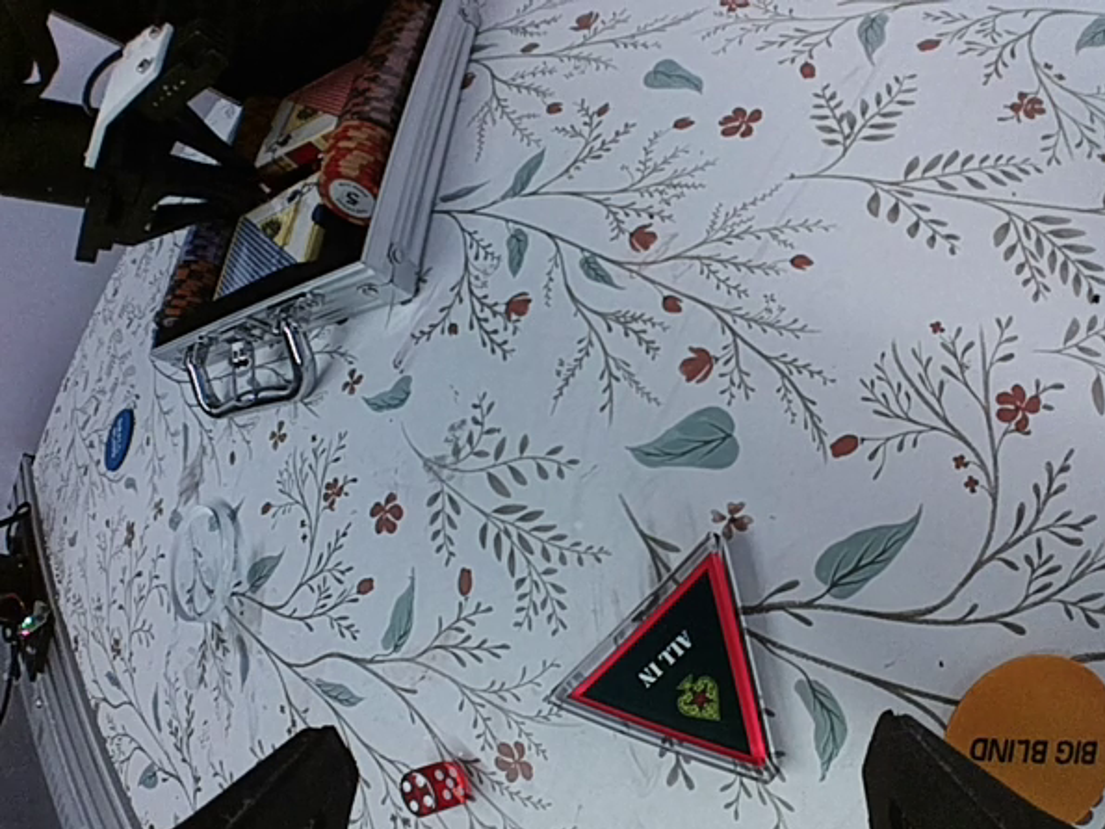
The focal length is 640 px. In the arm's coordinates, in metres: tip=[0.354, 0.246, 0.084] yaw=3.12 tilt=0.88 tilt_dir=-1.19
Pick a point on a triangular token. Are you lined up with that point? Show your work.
Triangular token: at (671, 679)
Going straight down, the gripper lands at: (724, 721)
Error right in the picture ~ -0.014 m
Error up in the picture ~ 0.012 m
Picture right, in the arm's axes = (cos(yaw), sin(yaw)) = (cos(3.12), sin(3.12)) = (-1.000, 0.022)
Picture up, in the arm's axes = (-sin(yaw), cos(yaw)) = (-0.022, -1.000)
Move = error right * picture right + error up * picture up = -0.014 * (-1.000, 0.022) + 0.012 * (-0.022, -1.000) = (0.014, -0.012) m
New position = tip + move = (0.354, 0.246) + (0.014, -0.012) = (0.368, 0.234) m
Length of the move = sqrt(0.014**2 + (-0.012)**2) = 0.018 m
Lined up (within 0.02 m)? 0.018 < 0.02, so yes
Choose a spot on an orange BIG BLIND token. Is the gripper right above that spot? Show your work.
Orange BIG BLIND token: at (1037, 723)
Going straight down, the gripper lands at: (724, 721)
Error right in the picture ~ 0.083 m
Error up in the picture ~ -0.009 m
Picture right, in the arm's axes = (cos(yaw), sin(yaw)) = (cos(3.12), sin(3.12)) = (-1.000, 0.022)
Picture up, in the arm's axes = (-sin(yaw), cos(yaw)) = (-0.022, -1.000)
Move = error right * picture right + error up * picture up = 0.083 * (-1.000, 0.022) + (-0.009) * (-0.022, -1.000) = (-0.083, 0.011) m
New position = tip + move = (0.354, 0.246) + (-0.083, 0.011) = (0.271, 0.257) m
Length of the move = sqrt((-0.083)**2 + 0.011**2) = 0.084 m
Lined up (within 0.02 m)? 0.084 >= 0.02, so no
